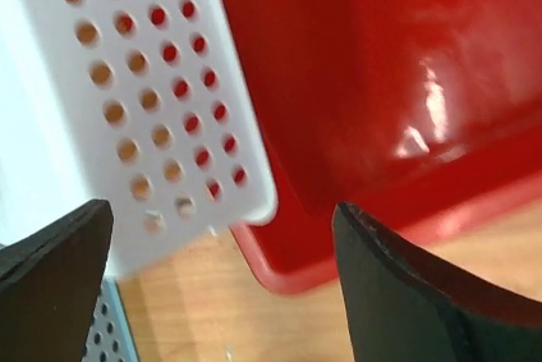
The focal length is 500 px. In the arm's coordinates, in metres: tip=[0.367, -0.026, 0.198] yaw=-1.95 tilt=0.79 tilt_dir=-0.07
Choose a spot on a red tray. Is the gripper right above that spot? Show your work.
Red tray: at (440, 8)
Where the gripper would land: (312, 146)
Gap right in the image: about 0.073 m
Gap up in the image: about 0.084 m
Image right, in the arm's axes = (cos(yaw), sin(yaw)) = (cos(-1.95), sin(-1.95)) = (-0.370, -0.929)
Image up, in the arm's axes = (-sin(yaw), cos(yaw)) = (0.929, -0.370)
Move = gap right * image right + gap up * image up = 0.073 * (-0.370, -0.929) + 0.084 * (0.929, -0.370) = (0.051, -0.099) m
Goal = tip + move = (0.367, -0.026) + (0.051, -0.099) = (0.418, -0.125) m
Length of the move = sqrt(0.051^2 + (-0.099)^2) = 0.111 m
Lined up (within 0.02 m)? 0.111 >= 0.02, so no
